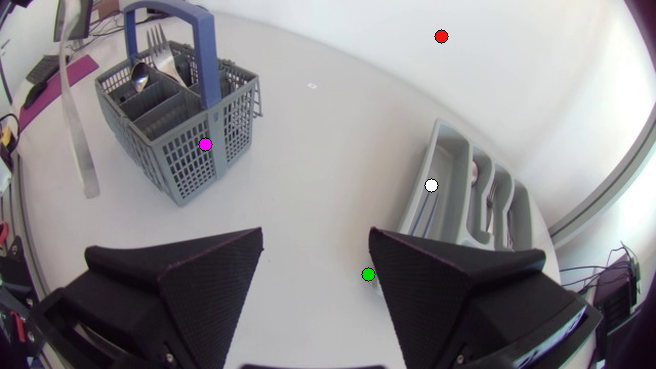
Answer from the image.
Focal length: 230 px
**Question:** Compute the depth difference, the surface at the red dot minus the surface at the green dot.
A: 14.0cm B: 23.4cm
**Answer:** B

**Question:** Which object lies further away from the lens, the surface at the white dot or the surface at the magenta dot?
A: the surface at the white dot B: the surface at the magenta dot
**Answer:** A

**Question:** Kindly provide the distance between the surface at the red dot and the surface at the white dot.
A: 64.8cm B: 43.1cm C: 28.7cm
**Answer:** B

